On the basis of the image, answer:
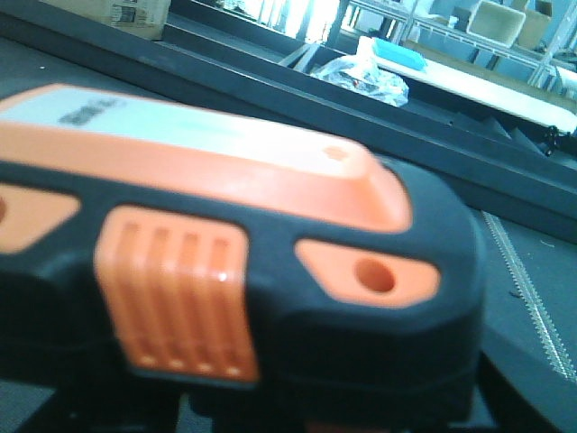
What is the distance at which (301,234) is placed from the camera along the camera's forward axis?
0.212 feet

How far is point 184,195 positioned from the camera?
0.219ft

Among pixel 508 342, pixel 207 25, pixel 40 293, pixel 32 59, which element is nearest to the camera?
pixel 40 293

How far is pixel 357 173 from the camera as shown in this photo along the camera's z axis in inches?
3.05

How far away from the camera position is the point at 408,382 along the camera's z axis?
6.1 centimetres

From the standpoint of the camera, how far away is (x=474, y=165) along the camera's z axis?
699mm

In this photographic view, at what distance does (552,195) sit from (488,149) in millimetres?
266

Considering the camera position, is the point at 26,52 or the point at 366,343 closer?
the point at 366,343

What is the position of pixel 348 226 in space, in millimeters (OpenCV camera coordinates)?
(9, 4, 67)

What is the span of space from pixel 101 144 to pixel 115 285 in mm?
27

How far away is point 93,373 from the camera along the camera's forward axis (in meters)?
0.070

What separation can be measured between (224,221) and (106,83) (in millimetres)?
739

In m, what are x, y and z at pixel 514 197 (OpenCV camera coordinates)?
(0.362, -0.008, 0.711)

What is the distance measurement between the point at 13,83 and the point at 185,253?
28.34 inches

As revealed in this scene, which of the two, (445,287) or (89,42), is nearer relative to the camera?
(445,287)

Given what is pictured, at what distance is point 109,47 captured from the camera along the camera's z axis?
72.1 centimetres

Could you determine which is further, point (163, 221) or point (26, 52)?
point (26, 52)

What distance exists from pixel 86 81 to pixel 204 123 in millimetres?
712

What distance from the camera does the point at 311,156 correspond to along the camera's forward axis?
0.083 m

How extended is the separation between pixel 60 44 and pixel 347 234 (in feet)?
2.662

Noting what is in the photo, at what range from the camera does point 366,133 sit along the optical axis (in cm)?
70.9

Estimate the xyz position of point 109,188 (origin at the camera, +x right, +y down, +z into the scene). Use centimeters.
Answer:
(-2.6, -0.2, 6.6)

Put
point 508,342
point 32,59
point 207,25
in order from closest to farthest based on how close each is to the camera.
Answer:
point 508,342 → point 32,59 → point 207,25
